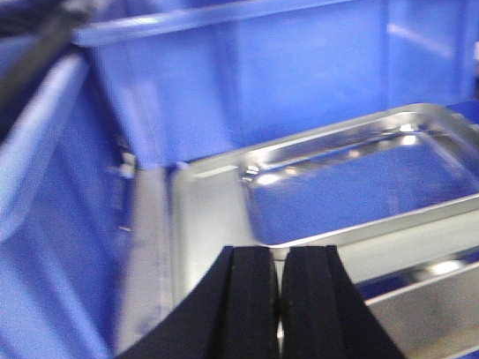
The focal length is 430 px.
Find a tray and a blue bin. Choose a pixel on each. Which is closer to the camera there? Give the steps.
Tray: at (316, 205), depth: about 40.1 cm
Blue bin: at (232, 57), depth: about 45.5 cm
Depths: 40.1 < 45.5
Closer: tray
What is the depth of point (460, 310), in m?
0.300
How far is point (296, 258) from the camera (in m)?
0.102
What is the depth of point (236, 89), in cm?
47.5
